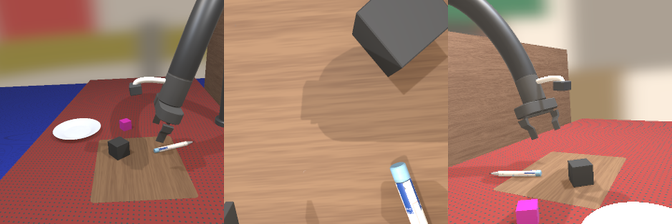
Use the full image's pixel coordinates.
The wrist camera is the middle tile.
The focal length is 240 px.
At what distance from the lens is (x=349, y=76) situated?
0.708 feet

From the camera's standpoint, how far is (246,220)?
21.7 cm

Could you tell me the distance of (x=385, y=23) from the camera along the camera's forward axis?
16.7cm

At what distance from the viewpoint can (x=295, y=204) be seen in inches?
8.54

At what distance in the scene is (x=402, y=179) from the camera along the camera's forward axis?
0.202 meters

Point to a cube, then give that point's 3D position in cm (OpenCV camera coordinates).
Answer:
[401, 20], at (4.4, -6.1, 16.7)

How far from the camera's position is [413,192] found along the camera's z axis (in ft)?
0.665
